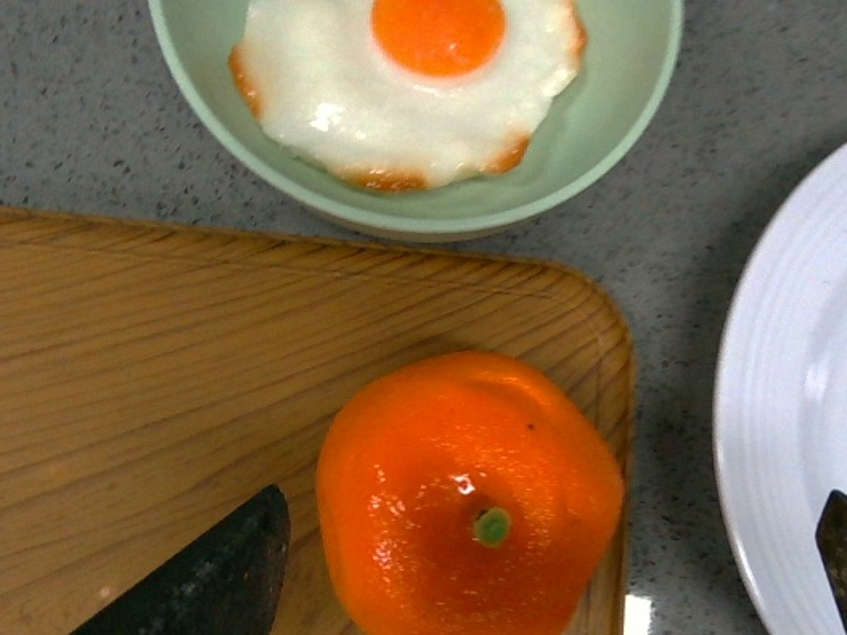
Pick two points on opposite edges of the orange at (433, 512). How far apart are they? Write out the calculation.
True size ≈ 6.8 cm
Opposite edges: (322, 535), (620, 476)
Apparent size = √((620 − 322)² + (535 − 476)²) = 304 px
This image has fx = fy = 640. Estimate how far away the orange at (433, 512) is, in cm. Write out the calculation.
Distance = focal length × true size / apparent size = 640 × 6.8 / 304 = 14.3 cm
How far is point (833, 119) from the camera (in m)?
0.238
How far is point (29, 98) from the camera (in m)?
0.200
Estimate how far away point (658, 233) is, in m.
0.221
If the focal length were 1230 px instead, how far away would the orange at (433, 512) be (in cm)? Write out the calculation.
Distance = focal length × true size / apparent size = 1230 × 6.8 / 304 = 27.5 cm
